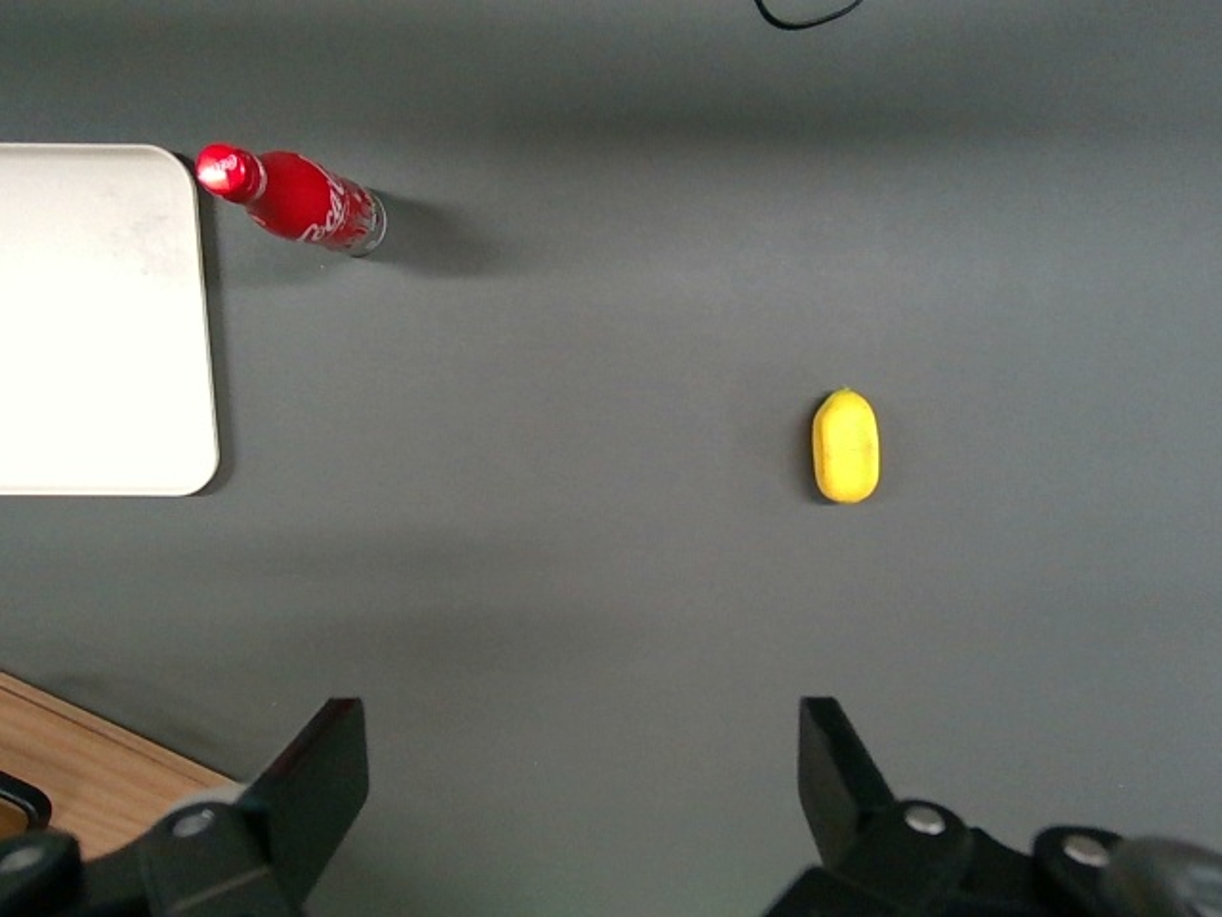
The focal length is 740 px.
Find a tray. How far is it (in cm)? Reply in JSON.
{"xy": [96, 316], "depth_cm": 56.9}
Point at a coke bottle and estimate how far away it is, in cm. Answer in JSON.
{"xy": [291, 197], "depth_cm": 42.5}
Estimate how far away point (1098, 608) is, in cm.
62.1
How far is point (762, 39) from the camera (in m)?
0.545
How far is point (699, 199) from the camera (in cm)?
56.3
